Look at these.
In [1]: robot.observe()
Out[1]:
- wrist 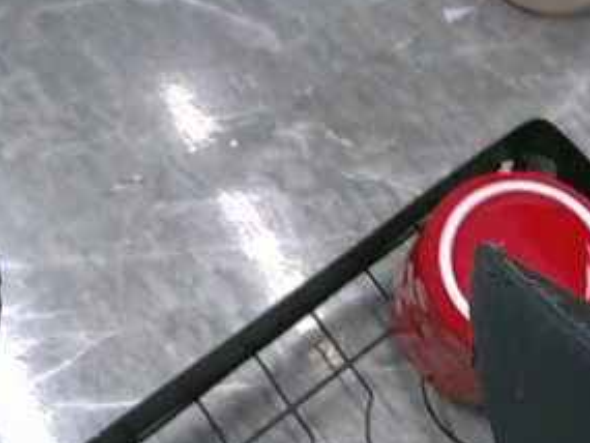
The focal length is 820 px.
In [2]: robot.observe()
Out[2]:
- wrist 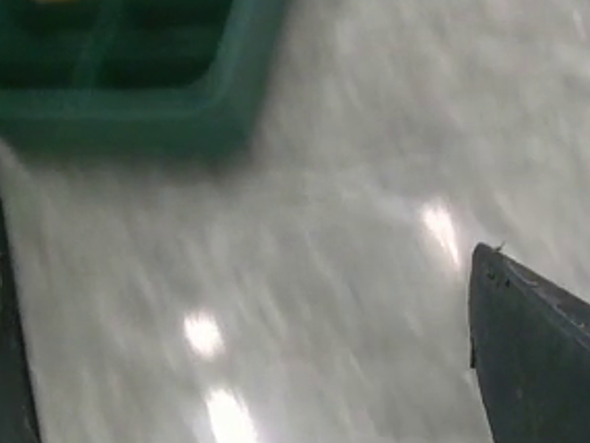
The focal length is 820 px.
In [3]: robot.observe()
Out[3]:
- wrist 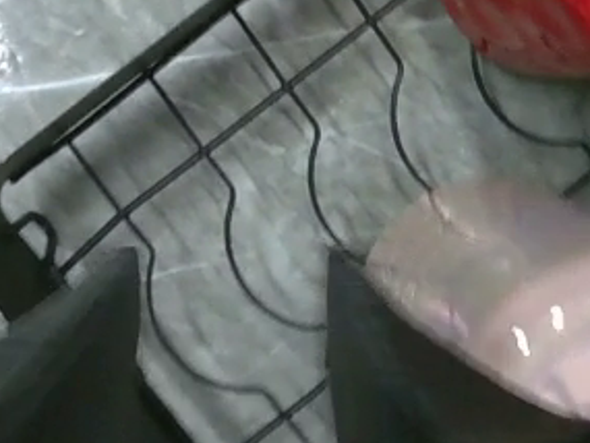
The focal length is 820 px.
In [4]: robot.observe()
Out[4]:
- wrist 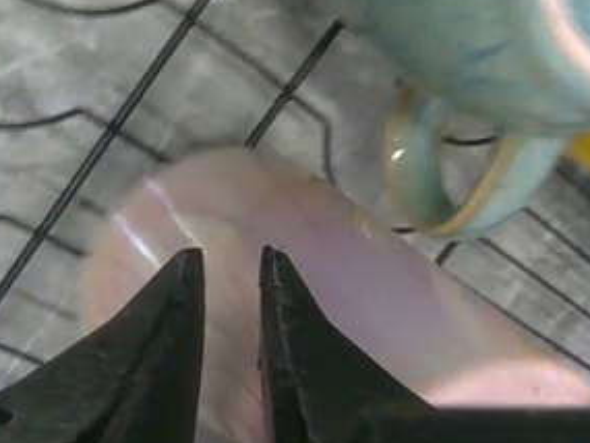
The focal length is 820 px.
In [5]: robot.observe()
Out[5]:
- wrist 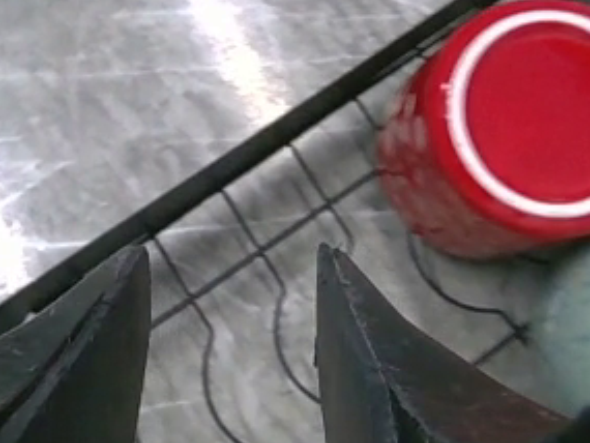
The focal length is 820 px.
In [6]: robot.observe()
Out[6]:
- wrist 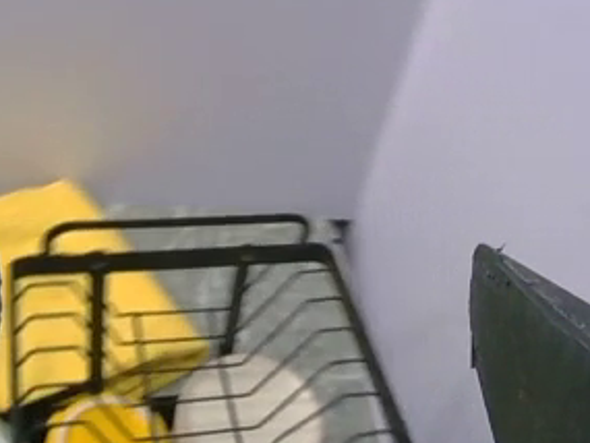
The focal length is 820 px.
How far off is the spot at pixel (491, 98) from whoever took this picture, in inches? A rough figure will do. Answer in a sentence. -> The camera is separated from the spot at pixel (491, 98) by 25 inches.
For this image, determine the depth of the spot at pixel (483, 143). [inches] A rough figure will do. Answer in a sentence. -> From where the picture was taken, the spot at pixel (483, 143) is about 26 inches away.
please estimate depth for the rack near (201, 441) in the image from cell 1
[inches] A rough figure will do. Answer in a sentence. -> The image puts the rack near (201, 441) in the image from cell 1 at a depth of 16 inches.
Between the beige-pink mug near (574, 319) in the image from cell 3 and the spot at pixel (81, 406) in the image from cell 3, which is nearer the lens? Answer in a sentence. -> In the comparison between the spot at pixel (81, 406) in the image from cell 3 and the beige-pink mug near (574, 319) in the image from cell 3, the closer to the camera is the spot at pixel (81, 406) in the image from cell 3.
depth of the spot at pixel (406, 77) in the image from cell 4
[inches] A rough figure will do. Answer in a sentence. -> The spot at pixel (406, 77) in the image from cell 4 is at a depth of 7 inches.
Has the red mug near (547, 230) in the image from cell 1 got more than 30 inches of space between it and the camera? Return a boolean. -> false
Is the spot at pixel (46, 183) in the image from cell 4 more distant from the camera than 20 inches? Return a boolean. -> false
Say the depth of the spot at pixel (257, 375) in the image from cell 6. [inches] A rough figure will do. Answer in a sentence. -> From where the picture was taken, the spot at pixel (257, 375) in the image from cell 6 is about 23 inches away.
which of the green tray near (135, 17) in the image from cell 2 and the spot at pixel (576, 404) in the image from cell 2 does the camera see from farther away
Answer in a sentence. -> Of the green tray near (135, 17) in the image from cell 2 and the spot at pixel (576, 404) in the image from cell 2, the one farther from the camera is the green tray near (135, 17) in the image from cell 2.
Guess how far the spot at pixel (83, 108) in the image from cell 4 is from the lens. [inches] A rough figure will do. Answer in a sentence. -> The depth at the spot at pixel (83, 108) in the image from cell 4 is 9 inches.
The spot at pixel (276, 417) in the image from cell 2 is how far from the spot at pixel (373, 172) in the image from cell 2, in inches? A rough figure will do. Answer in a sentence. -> A string stretched from the spot at pixel (373, 172) in the image from cell 2 to the spot at pixel (276, 417) in the image from cell 2 would measure 7 inches.
